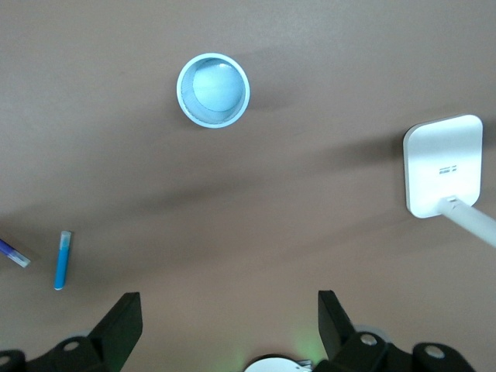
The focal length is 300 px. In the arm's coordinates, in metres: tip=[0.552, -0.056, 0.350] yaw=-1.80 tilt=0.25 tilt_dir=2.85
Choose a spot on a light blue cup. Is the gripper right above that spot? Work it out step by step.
Light blue cup: pixel (212, 81)
Going straight down, the gripper lands at: (244, 145)
Error right in the image ~ -0.045 m
Error up in the image ~ 0.100 m
Image right, in the arm's axes = (cos(yaw), sin(yaw)) = (cos(-1.80), sin(-1.80)) = (-0.227, -0.974)
Image up, in the arm's axes = (-sin(yaw), cos(yaw)) = (0.974, -0.227)
Move = error right * image right + error up * image up = -0.045 * (-0.227, -0.974) + 0.100 * (0.974, -0.227) = (0.108, 0.021) m
New position = tip + move = (0.552, -0.056) + (0.108, 0.021) = (0.660, -0.035) m
Length of the move = sqrt(0.108**2 + 0.021**2) = 0.110 m
Lined up (within 0.02 m)? 0.110 >= 0.02, so no
